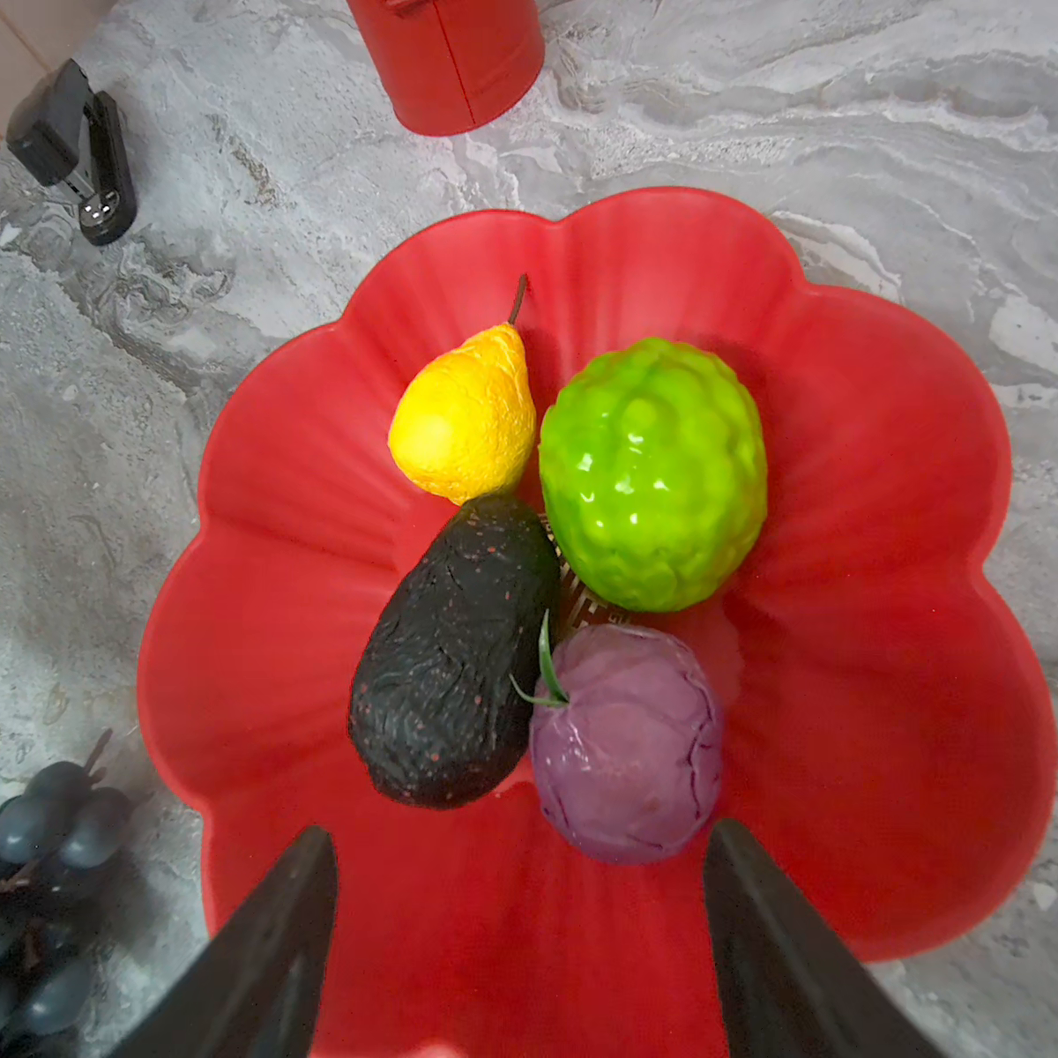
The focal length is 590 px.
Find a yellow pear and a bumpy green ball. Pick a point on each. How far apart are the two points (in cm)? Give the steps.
Yellow pear: at (467, 430), depth ≈ 19.4 cm
Bumpy green ball: at (655, 477), depth ≈ 14.7 cm
Gap in the image plane ≈ 5.3 cm
Depth gap = 19.4 − 14.7 = 4.7 cm
Distance = √(gap in the image plane² + depth gap²) = √(5.3² + 4.7²) = 7.1 cm
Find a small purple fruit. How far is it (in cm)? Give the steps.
Position in the image: (626, 741)
Edges: (530, 739), (719, 750)
Apparent size = √((719 − 530)² + (750 − 739)²) = 189 px
Physical size ≈ 4.7 cm
Depth = focal length × physical size ÷ apparent size = 590 × 4.7 ÷ 189 = 14.7 cm
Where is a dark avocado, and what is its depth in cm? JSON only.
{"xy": [452, 659], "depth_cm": 15.9}
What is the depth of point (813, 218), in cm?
24.2
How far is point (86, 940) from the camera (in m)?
0.194
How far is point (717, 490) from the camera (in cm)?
14.7
